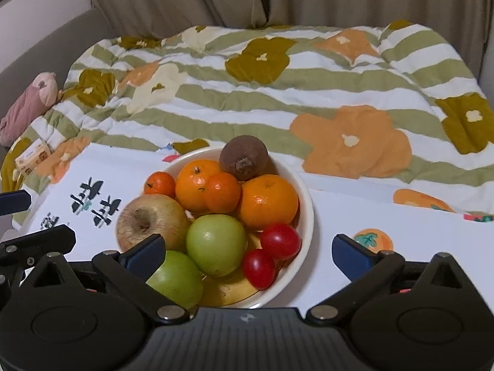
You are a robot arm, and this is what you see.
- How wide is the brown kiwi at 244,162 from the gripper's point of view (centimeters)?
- 4.7 cm
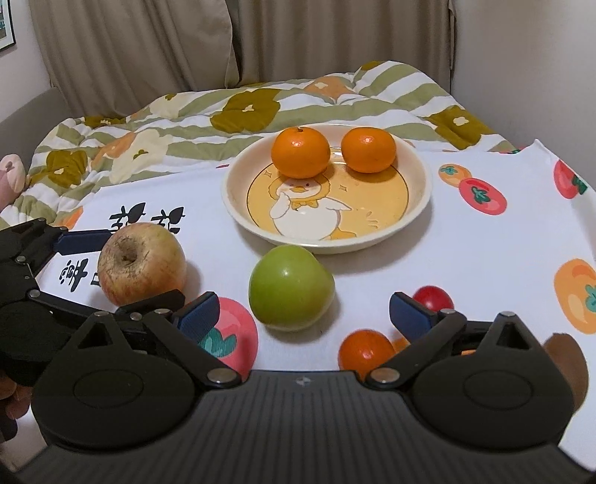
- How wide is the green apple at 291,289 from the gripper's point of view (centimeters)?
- 5.1 cm
